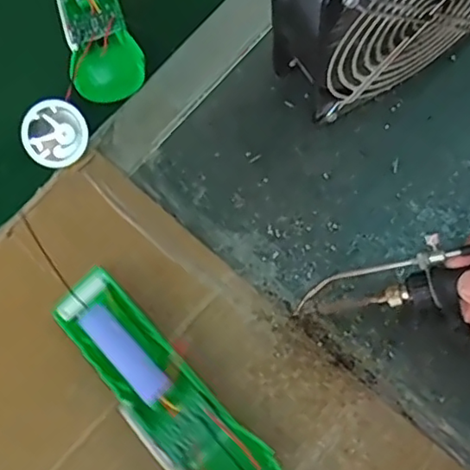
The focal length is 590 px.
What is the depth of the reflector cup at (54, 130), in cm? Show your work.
Edge pixels: (54, 99), (54, 170)
Physical span ≈ 5.1 cm
Apparent span = 170 − 99 = 71 px
Depth = focal length × physical span / apparent span = 590 × 5.1 / 71 = 42.4 cm
